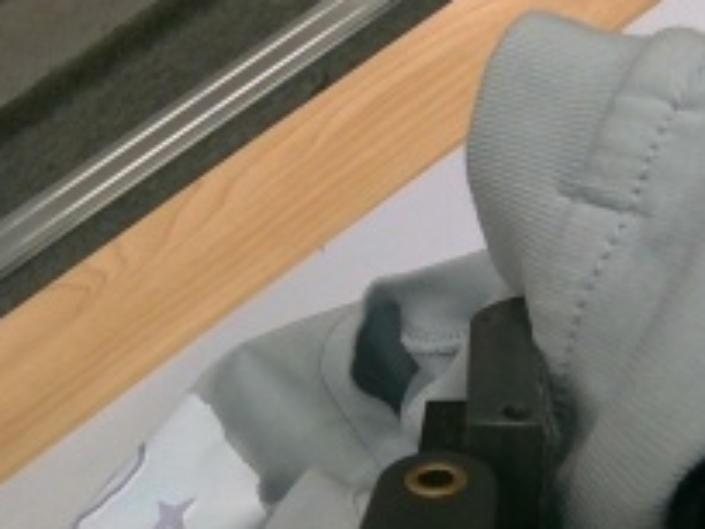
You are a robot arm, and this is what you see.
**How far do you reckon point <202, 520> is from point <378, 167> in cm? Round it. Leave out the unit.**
24

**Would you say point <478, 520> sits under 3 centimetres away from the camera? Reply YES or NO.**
NO.

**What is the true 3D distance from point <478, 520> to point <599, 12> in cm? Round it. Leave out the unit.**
43

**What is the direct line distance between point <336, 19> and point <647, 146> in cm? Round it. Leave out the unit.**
126

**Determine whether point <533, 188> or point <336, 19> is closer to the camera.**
point <533, 188>

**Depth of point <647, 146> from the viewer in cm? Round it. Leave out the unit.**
8

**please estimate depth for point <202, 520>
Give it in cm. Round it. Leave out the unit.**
23

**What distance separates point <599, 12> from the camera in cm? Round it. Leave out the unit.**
43

